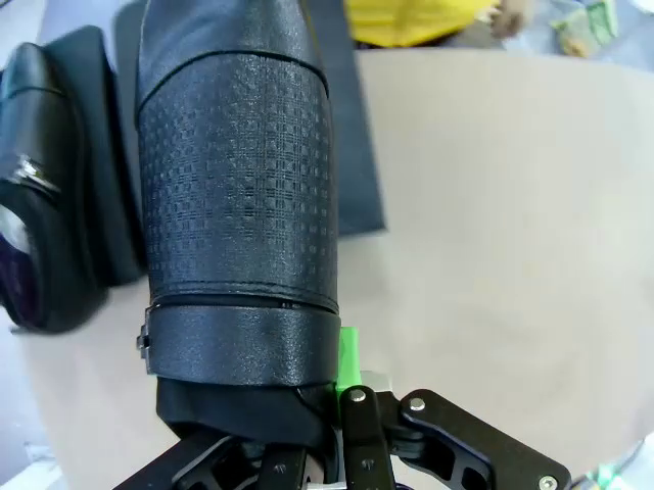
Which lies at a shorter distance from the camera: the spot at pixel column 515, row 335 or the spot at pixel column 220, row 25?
The spot at pixel column 220, row 25.
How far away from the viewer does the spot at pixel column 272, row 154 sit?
Its depth is about 9.8 cm.
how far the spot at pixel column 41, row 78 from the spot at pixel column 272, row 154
Straight line: 30.4 cm.
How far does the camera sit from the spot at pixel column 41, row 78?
Approximately 23.3 cm.
